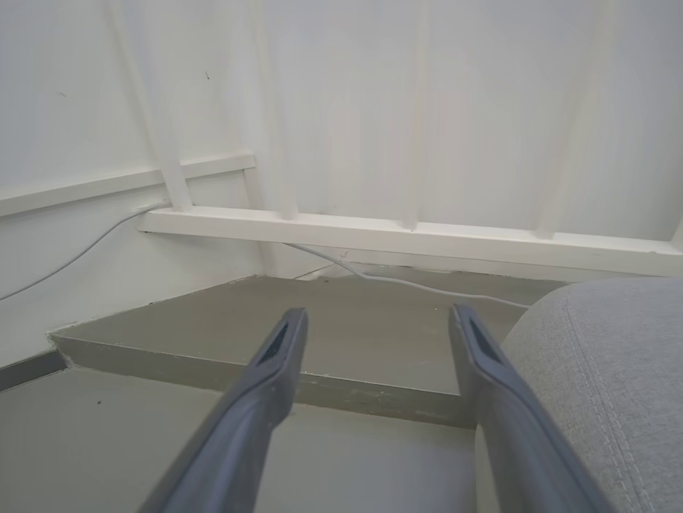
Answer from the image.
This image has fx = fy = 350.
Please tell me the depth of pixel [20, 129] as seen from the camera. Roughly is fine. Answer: 55 centimeters.
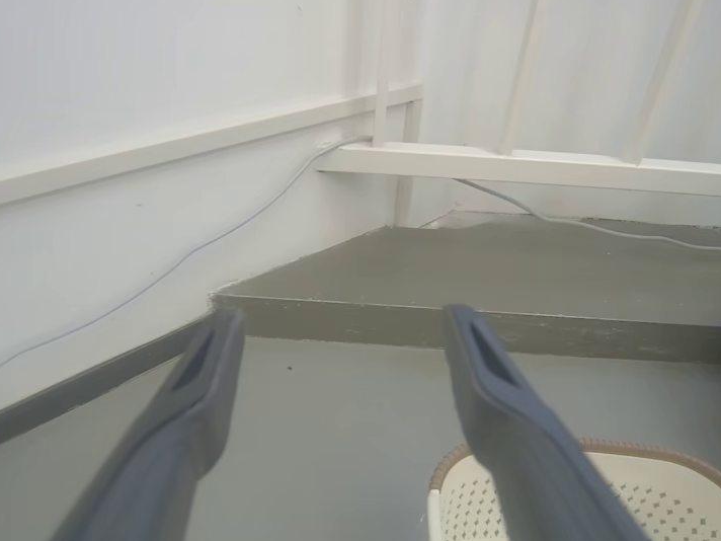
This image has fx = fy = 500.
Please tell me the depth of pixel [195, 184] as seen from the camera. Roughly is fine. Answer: 65 centimeters.
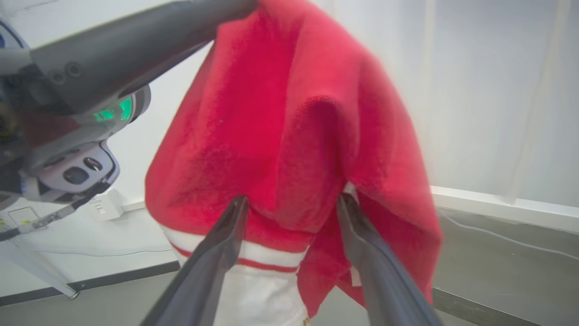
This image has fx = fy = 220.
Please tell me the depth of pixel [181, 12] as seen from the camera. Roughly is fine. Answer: 8 centimeters.
